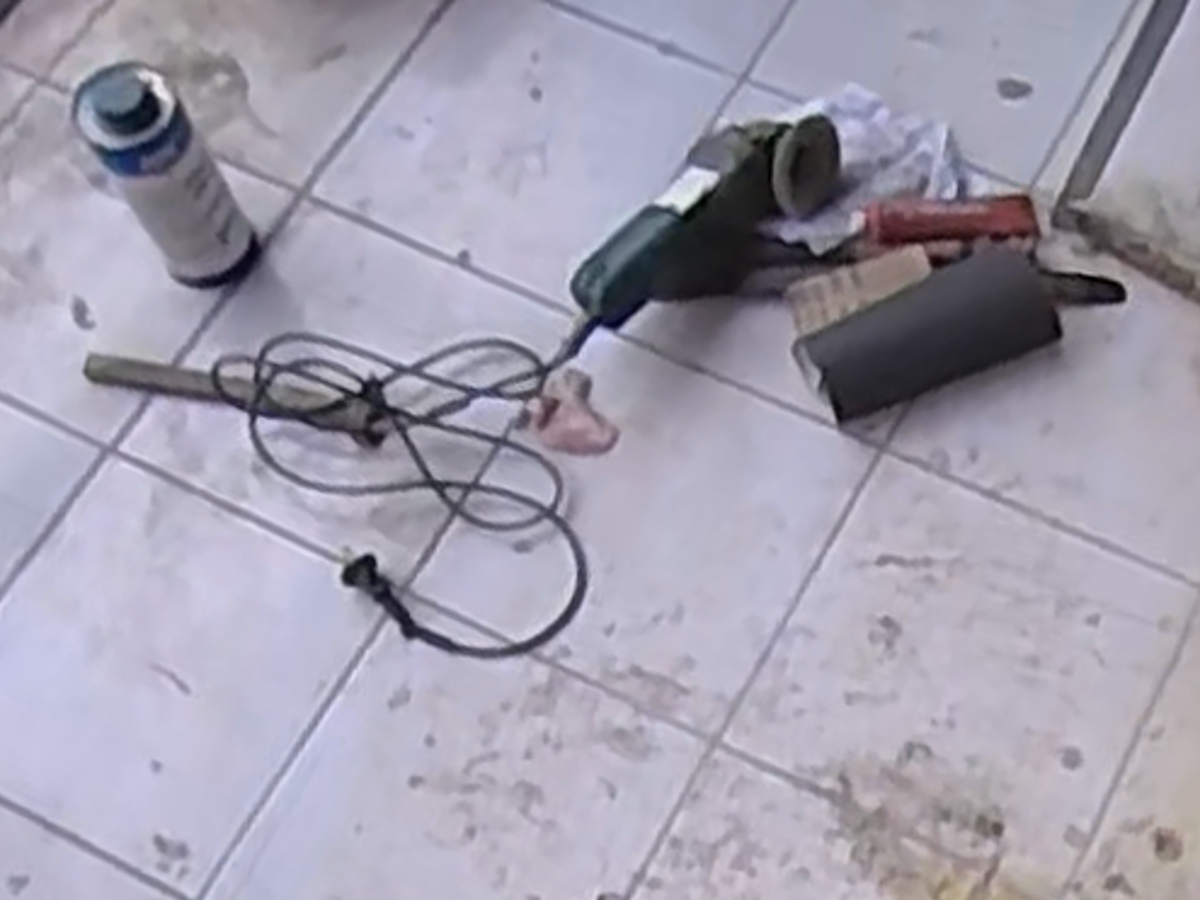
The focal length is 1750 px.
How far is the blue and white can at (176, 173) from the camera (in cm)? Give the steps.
Edges: (96, 69), (233, 279)
True size ≈ 21.6 cm
Size in the image = √((233 - 96)² + (279 - 69)²) = 251 px
Depth = focal length × true size / size in the image = 1750 × 21.6 / 251 = 150.6 cm
